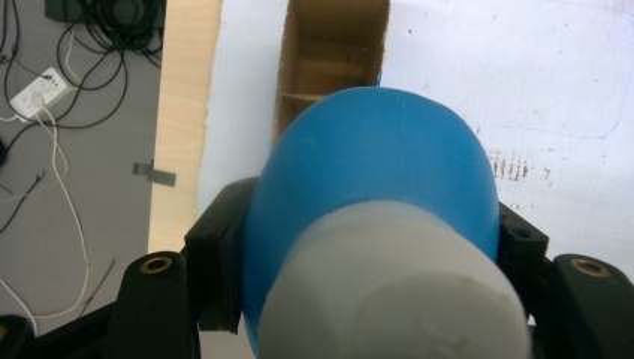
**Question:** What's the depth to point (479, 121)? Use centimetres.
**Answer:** approx. 47.7 centimetres

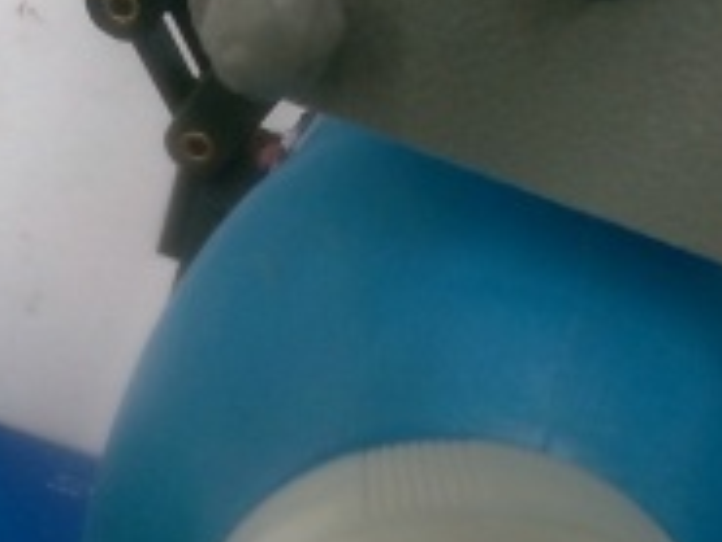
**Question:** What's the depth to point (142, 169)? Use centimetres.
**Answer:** approx. 33.3 centimetres

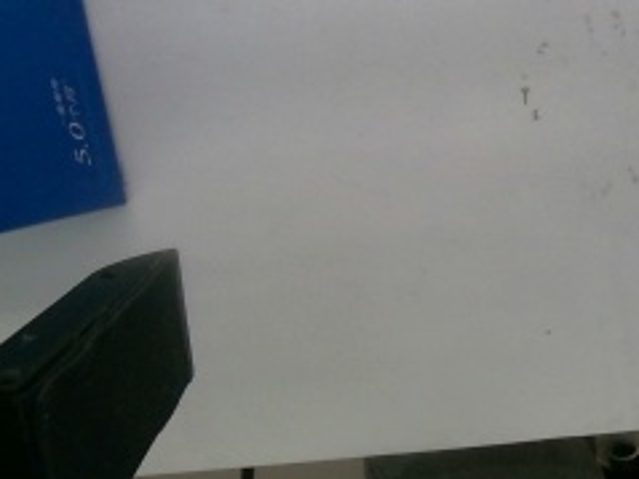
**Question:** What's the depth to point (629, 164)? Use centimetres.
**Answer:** approx. 24.1 centimetres

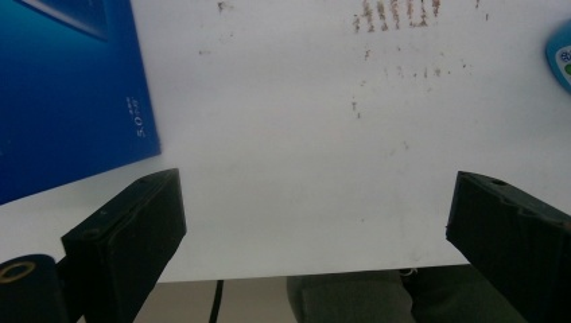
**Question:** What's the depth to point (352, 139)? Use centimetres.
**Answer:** approx. 26.7 centimetres

